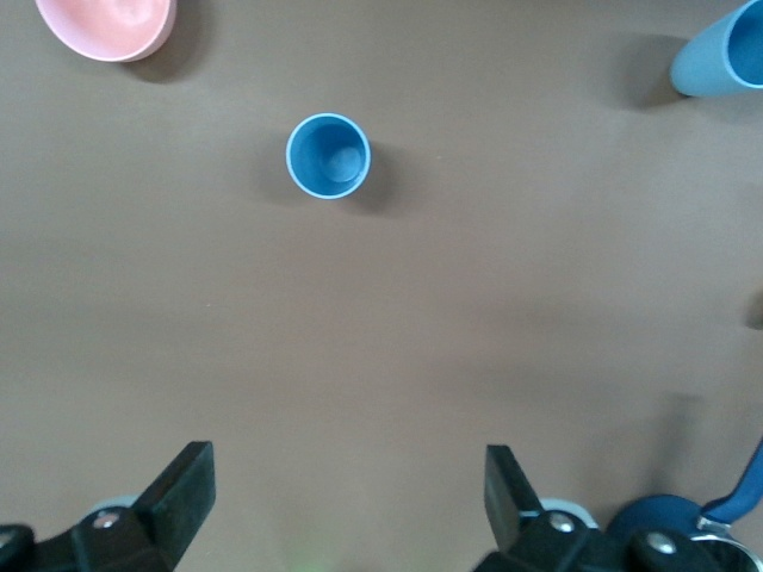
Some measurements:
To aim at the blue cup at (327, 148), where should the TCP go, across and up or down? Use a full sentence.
To face the blue cup at (327, 148) head-on, the hand should translate 51 mm left and 176 mm up.
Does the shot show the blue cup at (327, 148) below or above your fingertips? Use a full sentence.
The blue cup at (327, 148) appears above the fingertips in the shot.
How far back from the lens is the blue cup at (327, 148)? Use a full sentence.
The photo places the blue cup at (327, 148) at a depth of 530 mm.
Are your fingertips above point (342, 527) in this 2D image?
Yes.
